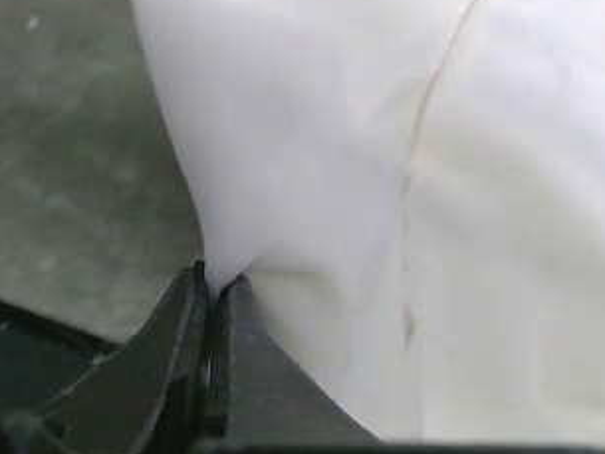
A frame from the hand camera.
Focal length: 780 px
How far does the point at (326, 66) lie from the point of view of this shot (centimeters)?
That's 22.1 centimeters.
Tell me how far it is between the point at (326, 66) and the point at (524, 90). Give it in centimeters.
Around 6.3 centimeters, point to point.
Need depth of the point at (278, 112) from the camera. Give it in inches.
8.6 inches from the camera.
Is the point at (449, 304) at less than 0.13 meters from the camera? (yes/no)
No.
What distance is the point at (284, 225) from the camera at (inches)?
I'd estimate 8.7 inches.
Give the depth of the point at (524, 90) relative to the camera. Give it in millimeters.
238 millimeters, roughly.
